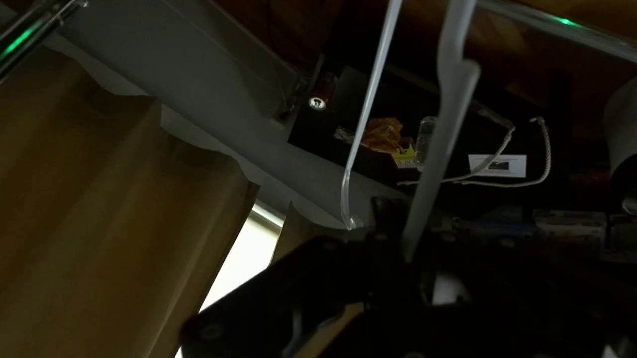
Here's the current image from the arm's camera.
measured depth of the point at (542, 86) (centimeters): 143.2
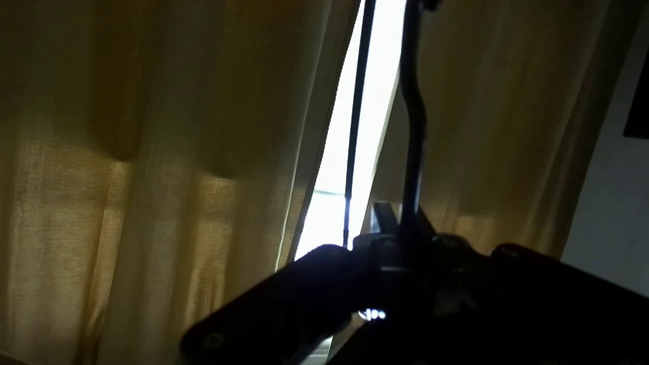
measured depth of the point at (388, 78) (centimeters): 108.1
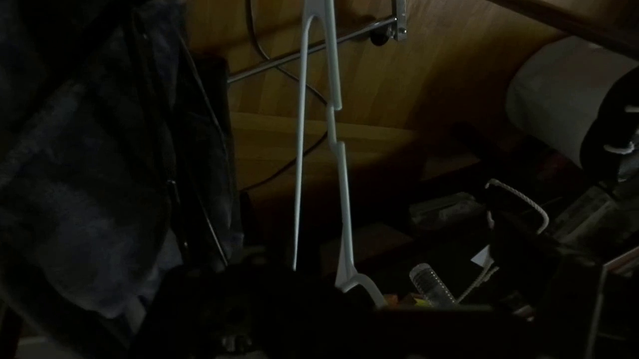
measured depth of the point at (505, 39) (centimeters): 118.7
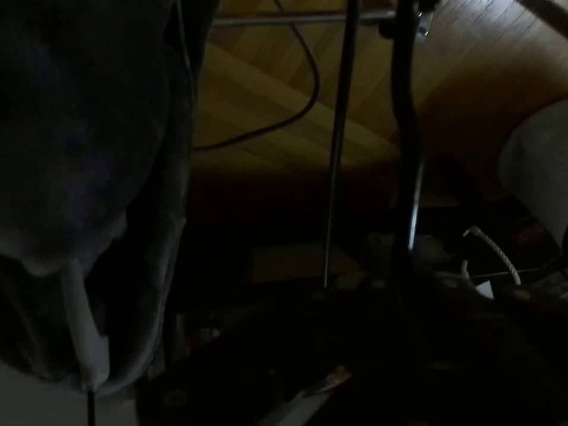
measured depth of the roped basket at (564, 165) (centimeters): 115.5
